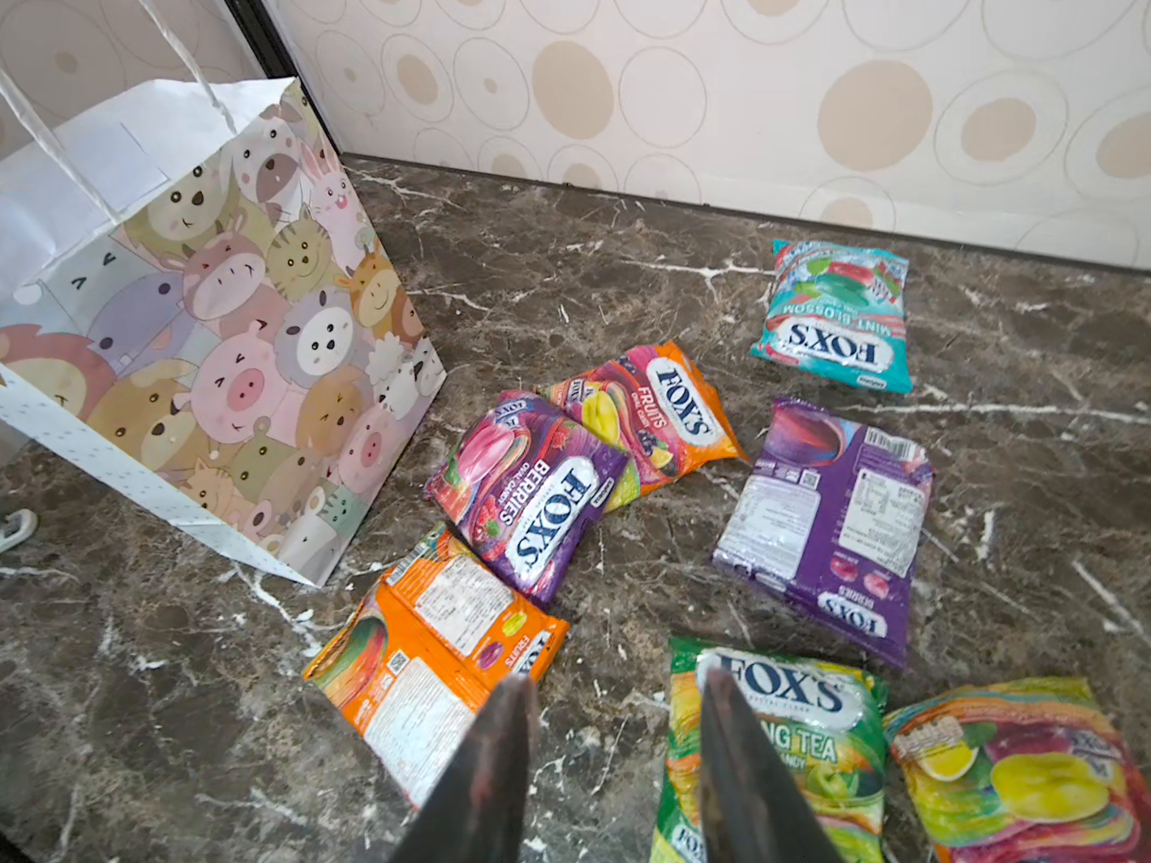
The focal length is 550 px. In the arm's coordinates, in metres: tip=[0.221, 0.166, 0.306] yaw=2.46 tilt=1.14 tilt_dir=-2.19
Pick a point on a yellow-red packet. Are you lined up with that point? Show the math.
Yellow-red packet: pixel (1033, 780)
Going straight down, the gripper lands at: (674, 808)
Gap right in the image ≈ 0.189 m
Gap up in the image ≈ 0.009 m
Image right, in the arm's axes = (cos(yaw), sin(yaw)) = (cos(2.46), sin(2.46)) = (-0.777, 0.630)
Image up, in the arm's axes = (-sin(yaw), cos(yaw)) = (-0.630, -0.777)
Move = gap right * image right + gap up * image up = 0.189 * (-0.777, 0.630) + 0.009 * (-0.630, -0.777) = (-0.153, 0.112) m
Target = tip + move = (0.221, 0.166) + (-0.153, 0.112) = (0.068, 0.278) m
Length of the move = sqrt((-0.153)^2 + 0.112^2) = 0.190 m
Lined up (within 0.02 m)? 0.190 >= 0.02, so no
